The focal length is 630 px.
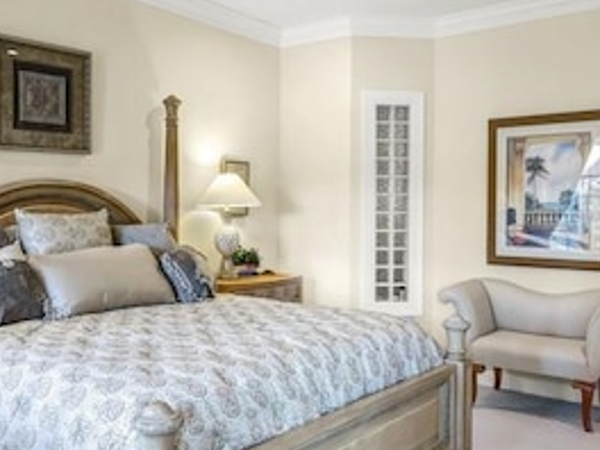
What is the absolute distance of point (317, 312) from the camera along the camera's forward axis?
10.8 feet

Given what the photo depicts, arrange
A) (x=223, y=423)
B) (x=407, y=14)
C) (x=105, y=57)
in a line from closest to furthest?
(x=223, y=423), (x=105, y=57), (x=407, y=14)

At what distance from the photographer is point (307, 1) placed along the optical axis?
193 inches

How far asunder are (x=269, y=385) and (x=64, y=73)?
2.70 meters

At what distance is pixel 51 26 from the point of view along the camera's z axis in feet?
12.7

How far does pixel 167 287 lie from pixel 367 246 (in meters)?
2.34

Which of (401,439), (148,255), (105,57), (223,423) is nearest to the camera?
(223,423)

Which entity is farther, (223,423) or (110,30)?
(110,30)

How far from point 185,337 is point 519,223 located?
10.7ft

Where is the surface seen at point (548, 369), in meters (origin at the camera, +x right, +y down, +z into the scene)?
(1.60, 0.93, 4.23)

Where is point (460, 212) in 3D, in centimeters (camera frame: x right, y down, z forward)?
(130, -11, 532)

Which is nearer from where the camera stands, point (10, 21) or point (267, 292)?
point (10, 21)

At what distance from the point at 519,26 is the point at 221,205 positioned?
106 inches

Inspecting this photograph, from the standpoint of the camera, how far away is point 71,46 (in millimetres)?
3986

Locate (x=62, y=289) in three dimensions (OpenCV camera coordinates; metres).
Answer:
(-1.16, 0.31, 3.00)

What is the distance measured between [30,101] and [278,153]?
243 centimetres

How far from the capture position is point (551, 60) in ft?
15.9

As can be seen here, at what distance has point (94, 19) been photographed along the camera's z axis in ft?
13.5

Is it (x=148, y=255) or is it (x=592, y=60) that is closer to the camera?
(x=148, y=255)

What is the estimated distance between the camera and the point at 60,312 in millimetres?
2959

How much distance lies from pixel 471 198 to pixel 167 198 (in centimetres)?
246

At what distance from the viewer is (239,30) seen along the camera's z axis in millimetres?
5255

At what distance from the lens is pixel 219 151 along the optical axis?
5.14 metres
